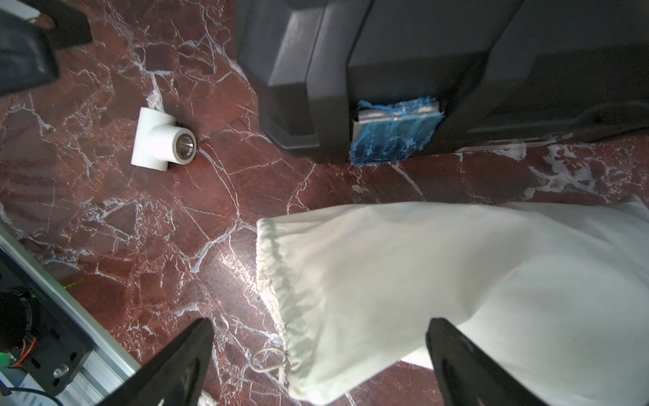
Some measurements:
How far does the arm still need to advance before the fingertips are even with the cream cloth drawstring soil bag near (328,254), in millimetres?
45mm
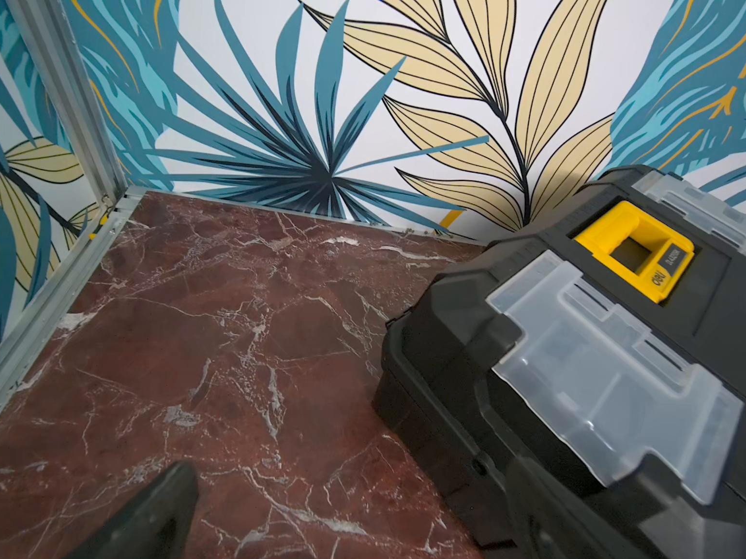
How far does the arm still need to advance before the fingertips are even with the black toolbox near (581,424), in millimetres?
53mm
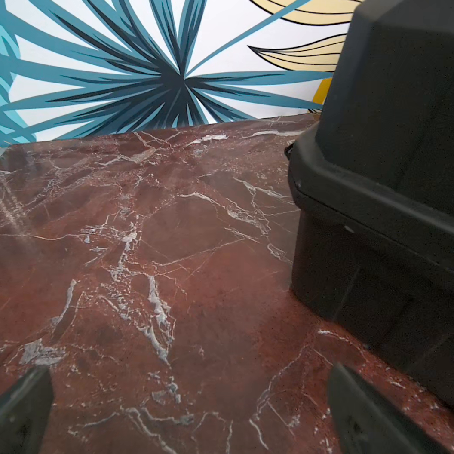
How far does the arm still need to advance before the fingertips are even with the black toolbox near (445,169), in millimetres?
31mm
